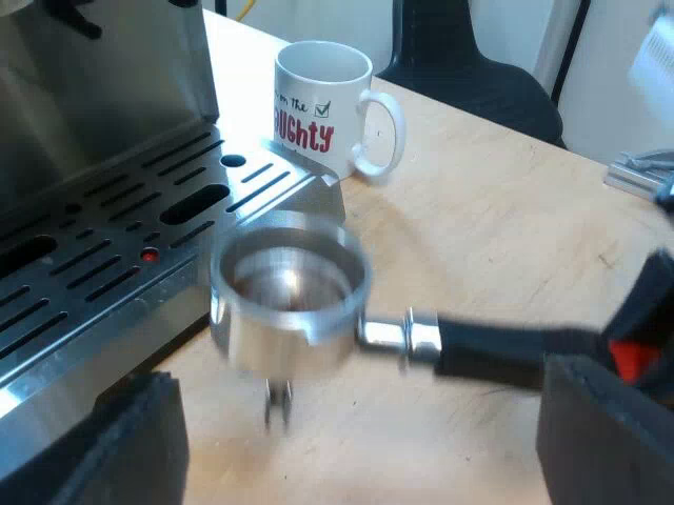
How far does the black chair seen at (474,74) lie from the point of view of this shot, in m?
About 1.155 meters.
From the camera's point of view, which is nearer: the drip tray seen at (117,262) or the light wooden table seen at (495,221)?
The drip tray.
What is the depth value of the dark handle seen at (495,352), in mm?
About 254 millimeters.
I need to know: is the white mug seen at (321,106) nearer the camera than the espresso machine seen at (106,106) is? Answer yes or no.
No.
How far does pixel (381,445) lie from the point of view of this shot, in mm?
About 368 millimeters.
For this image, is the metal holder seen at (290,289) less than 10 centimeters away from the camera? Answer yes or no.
No.
